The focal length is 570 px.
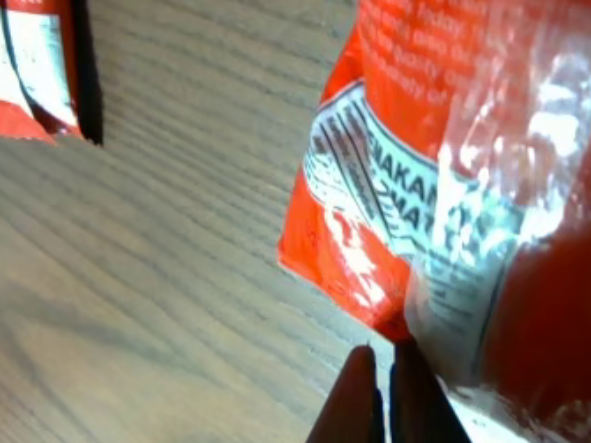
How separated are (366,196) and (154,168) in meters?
0.066

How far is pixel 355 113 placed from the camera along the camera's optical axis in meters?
0.087

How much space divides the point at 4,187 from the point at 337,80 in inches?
4.97

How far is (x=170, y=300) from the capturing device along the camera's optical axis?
0.507ft

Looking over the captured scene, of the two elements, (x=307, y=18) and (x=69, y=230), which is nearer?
(x=307, y=18)

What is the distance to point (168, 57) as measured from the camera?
0.393 feet

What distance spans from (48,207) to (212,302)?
0.059m

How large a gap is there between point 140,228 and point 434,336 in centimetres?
8.9

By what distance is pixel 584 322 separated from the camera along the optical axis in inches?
2.75

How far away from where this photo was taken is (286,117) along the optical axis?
0.108 m

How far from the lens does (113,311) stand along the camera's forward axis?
0.173 m

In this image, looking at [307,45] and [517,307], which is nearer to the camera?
[517,307]

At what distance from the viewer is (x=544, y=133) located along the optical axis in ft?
0.219

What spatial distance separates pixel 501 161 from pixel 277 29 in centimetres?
5.0

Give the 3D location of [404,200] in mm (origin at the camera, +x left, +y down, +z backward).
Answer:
(-16, -3, -82)

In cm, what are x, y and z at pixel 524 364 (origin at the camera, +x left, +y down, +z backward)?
(-3.1, 2.0, -7.6)

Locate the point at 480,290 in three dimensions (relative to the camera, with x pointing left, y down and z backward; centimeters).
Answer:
(-2.6, 0.9, -7.7)

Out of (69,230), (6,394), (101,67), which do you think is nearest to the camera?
(101,67)

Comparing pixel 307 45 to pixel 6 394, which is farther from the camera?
pixel 6 394

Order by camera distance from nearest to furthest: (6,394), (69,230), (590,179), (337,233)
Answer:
1. (590,179)
2. (337,233)
3. (69,230)
4. (6,394)

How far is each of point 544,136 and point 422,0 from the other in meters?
0.024

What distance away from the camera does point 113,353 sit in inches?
7.18

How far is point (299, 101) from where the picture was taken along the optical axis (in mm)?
105
